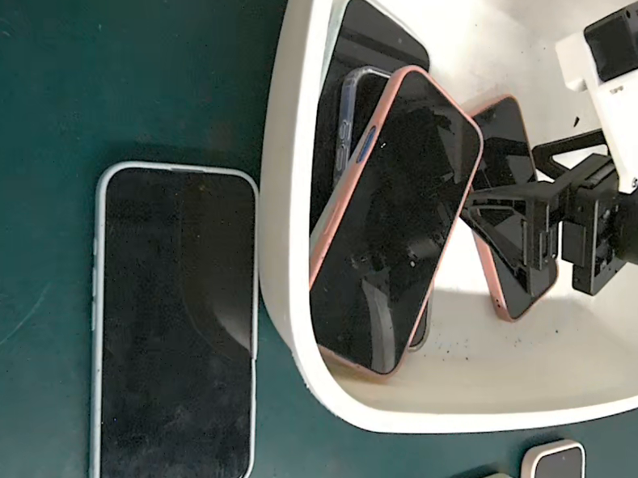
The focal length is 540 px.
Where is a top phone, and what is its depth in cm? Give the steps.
Location: (390, 216)
Opposite edges: (336, 357), (438, 86)
Apparent size = √((438 - 336)² + (357 - 86)²) = 290 px
True size ≈ 14.7 cm
Depth = focal length · true size / apparent size = 540 · 14.7 / 290 = 27.4 cm
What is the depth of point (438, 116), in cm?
30.2
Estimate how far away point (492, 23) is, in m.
0.393
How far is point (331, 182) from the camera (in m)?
0.294
